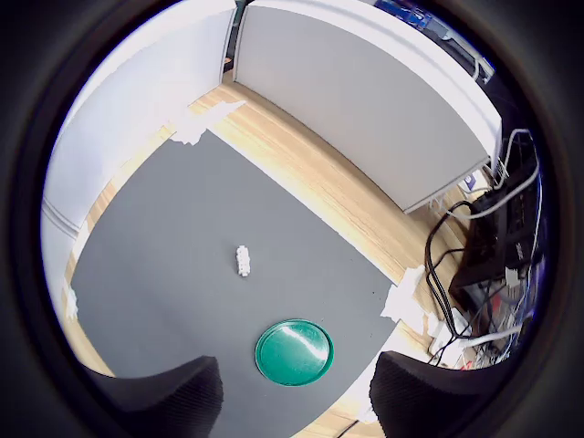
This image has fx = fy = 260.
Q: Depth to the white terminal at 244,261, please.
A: 25.7 centimeters
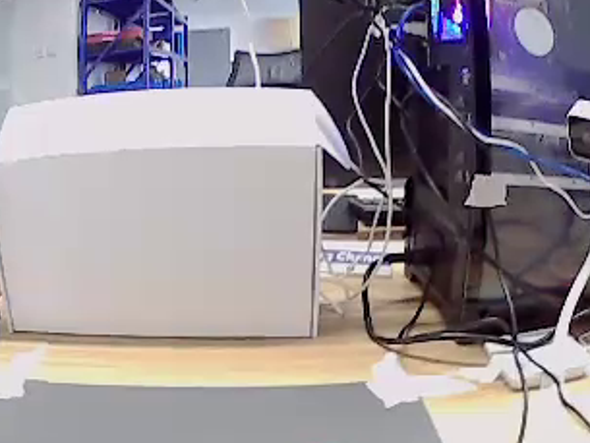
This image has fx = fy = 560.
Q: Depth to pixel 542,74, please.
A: 46.3 centimeters
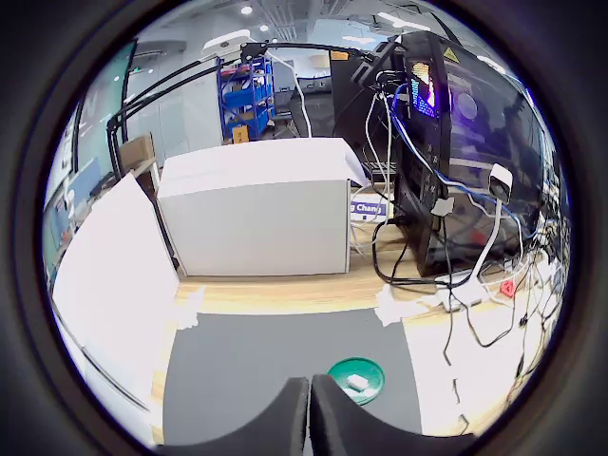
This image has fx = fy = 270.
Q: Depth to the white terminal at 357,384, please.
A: 29.5 centimeters
